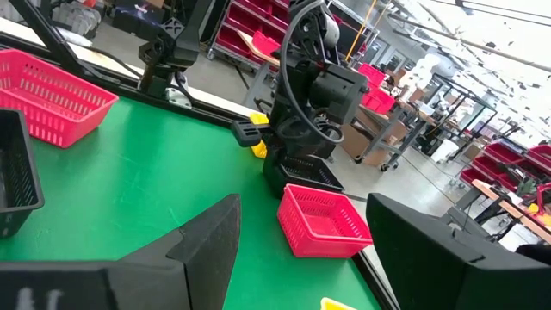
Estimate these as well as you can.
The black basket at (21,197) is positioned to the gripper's left.
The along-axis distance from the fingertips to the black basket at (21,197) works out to 5 inches.
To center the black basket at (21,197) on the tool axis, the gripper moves 10 inches to the left and 3 inches down.
